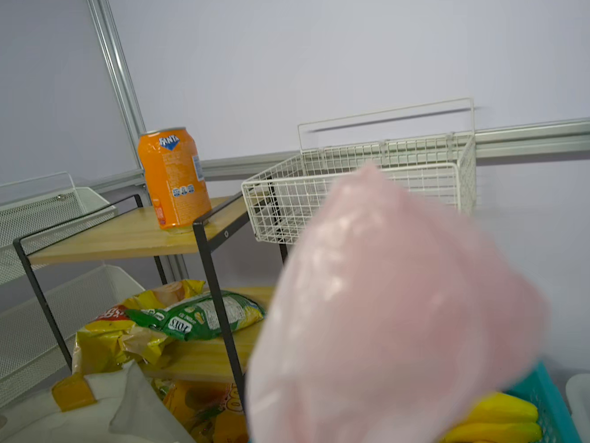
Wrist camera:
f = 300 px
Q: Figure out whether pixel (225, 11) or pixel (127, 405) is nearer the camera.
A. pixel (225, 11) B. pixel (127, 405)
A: B. pixel (127, 405)
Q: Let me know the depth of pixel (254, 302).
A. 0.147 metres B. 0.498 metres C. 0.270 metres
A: B. 0.498 metres
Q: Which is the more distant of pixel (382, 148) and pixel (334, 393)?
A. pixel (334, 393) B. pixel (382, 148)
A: B. pixel (382, 148)
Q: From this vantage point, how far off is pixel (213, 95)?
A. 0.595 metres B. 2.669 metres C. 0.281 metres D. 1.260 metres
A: A. 0.595 metres
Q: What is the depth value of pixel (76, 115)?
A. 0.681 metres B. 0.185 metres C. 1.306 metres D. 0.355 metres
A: A. 0.681 metres
